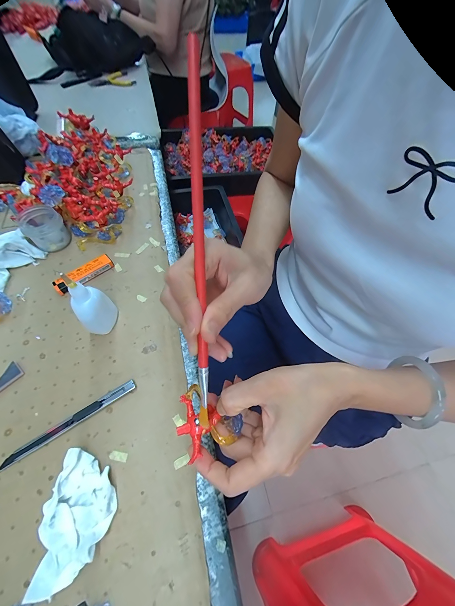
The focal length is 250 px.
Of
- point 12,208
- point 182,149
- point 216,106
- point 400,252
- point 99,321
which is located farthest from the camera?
point 216,106

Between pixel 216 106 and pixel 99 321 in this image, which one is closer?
pixel 99 321

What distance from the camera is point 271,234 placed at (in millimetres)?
282

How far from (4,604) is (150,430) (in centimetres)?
15.5

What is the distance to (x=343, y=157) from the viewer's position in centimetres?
19.5

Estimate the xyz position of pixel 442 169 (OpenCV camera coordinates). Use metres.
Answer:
(0.133, -0.082, 0.153)

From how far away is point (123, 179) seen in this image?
1.560 ft

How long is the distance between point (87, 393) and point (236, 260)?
226mm

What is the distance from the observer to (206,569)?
0.209 metres

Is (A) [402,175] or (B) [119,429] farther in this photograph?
(B) [119,429]

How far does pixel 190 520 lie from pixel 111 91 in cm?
93.0

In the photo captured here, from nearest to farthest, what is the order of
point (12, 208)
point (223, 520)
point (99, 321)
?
point (223, 520) < point (99, 321) < point (12, 208)

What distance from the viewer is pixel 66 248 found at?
386mm

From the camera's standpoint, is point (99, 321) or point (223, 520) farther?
point (99, 321)

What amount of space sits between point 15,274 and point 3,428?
0.212 m

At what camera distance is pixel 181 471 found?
243 mm

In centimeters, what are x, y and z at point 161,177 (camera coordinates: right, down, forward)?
(-13.4, -25.4, 50.3)

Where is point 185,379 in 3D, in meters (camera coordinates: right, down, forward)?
(-0.049, 0.091, 0.292)

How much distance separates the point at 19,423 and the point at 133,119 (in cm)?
70.2

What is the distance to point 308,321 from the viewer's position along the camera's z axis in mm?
367

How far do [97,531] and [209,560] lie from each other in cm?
10.0

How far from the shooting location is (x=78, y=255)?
380mm

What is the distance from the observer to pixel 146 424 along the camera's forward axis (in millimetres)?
262
